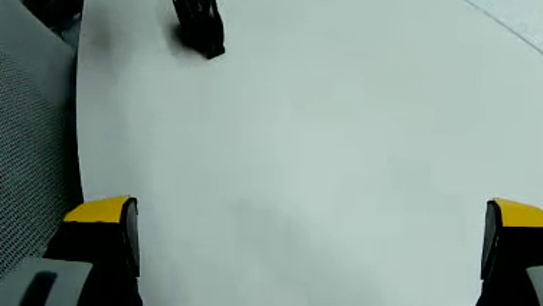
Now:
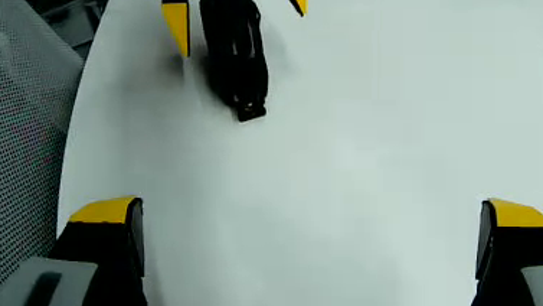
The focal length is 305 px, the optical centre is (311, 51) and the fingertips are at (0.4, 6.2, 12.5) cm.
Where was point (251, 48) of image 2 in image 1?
[210, 6]
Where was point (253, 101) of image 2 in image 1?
[215, 45]
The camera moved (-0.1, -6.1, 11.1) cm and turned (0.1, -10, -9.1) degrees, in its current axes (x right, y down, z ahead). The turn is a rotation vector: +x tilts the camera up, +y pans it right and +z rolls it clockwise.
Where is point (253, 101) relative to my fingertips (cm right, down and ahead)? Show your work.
Match in image 1: (215, 45)
Lens distortion: small
Without the rotation = (215, 45) rotated by (-0.1, 10, 9.1) degrees = (273, 35)
Disparity in y = 35 − 101 = -66 px
Pixels from centre = 35 − 51 = -16 px
Depth = (focal length × move down − pixels from centre × move ahead) ÷ disparity = (305 × (-6.1) − (-16) × 11.1) ÷ (-66) = (-1860.5 − (-177.6)) ÷ (-66) = -1682.9 ÷ (-66) = 25.5 cm
Right of the camera ≈ -5.0 cm
Down from the camera ≈ 4.2 cm
Offset = (right, down, depth) − fingertips = (-5.0, 4.2, 25.5) − (0.4, 6.2, 12.5) = (-5.4, -2.0, 13.0) cm
Is that point where the fingertips would close? no
